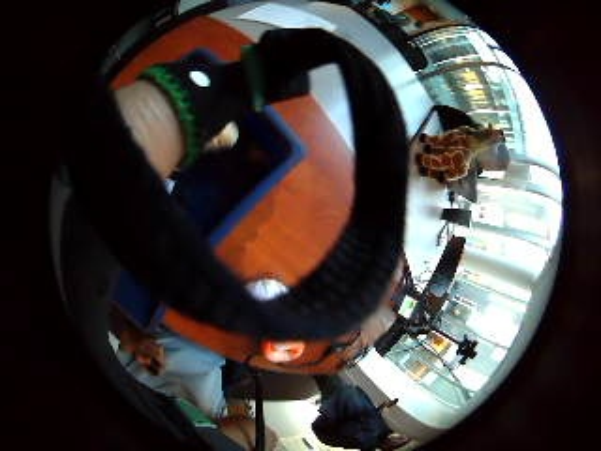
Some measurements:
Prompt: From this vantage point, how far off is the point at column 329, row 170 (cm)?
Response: around 28.9 cm

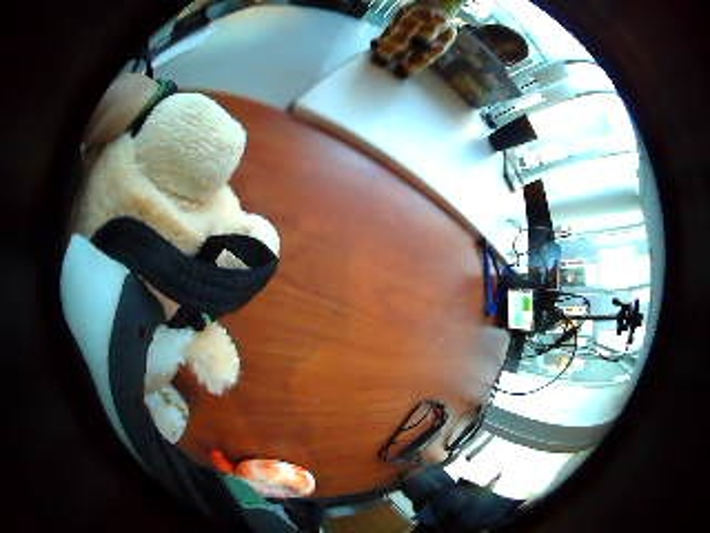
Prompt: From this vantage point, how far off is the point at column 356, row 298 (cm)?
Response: around 18.0 cm

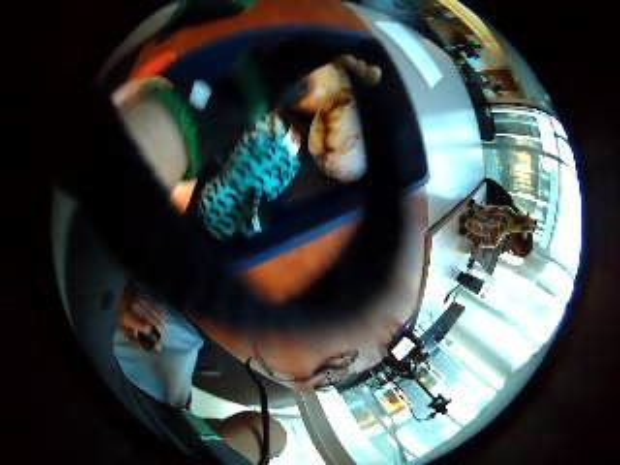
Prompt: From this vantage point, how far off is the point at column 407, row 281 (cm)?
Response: around 38.1 cm

